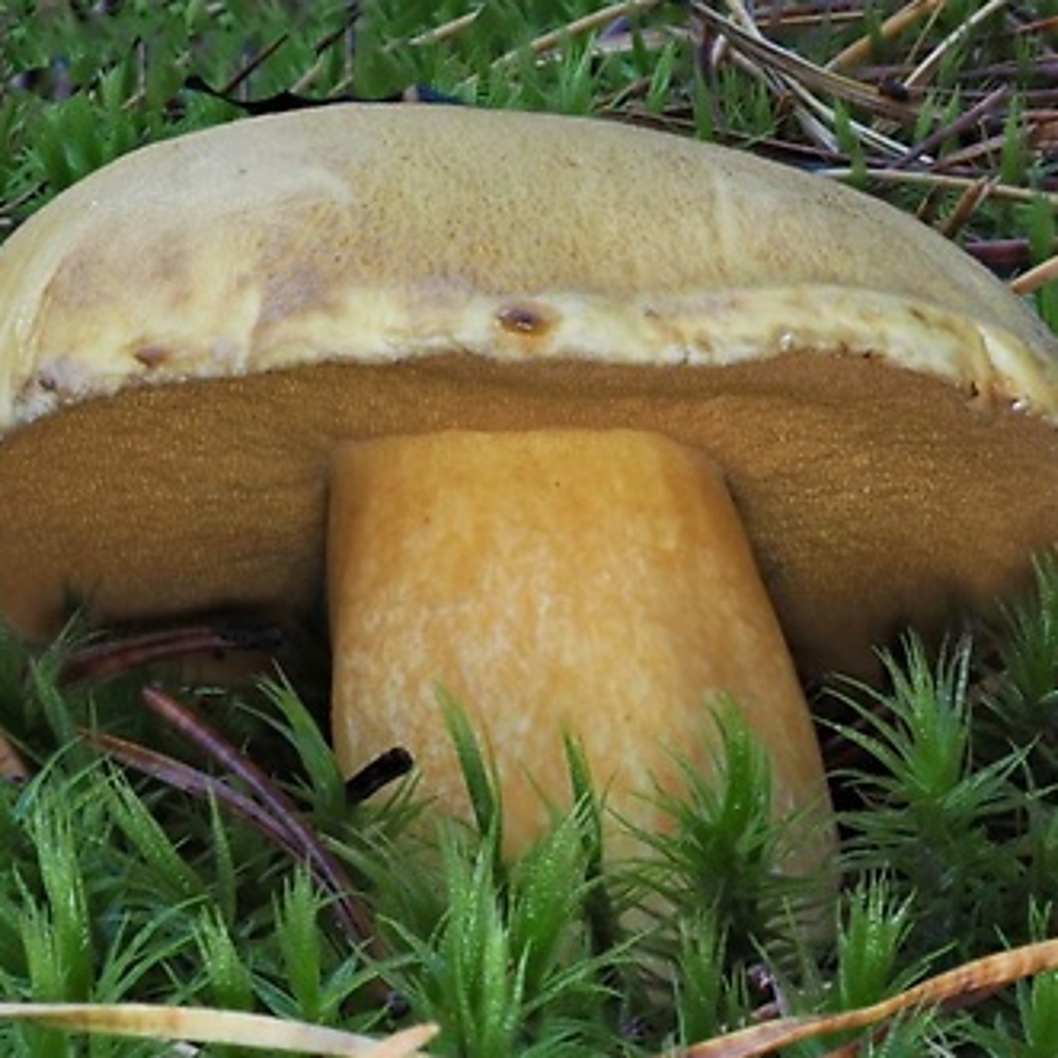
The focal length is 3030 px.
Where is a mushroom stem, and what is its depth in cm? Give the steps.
Pixel: (557, 624)
Endpoints: (334, 522), (813, 739)
Size in pixels = √((813 − 334)² + (739 − 522)²) = 526 px
True size ≈ 4.3 cm
Depth = focal length × true size / size in pixels = 3030 × 4.3 / 526 = 24.8 cm
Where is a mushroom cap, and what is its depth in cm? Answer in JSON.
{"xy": [497, 318], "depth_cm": 21.0}
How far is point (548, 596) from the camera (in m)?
0.25
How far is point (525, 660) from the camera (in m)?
0.25
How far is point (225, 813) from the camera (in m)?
0.25
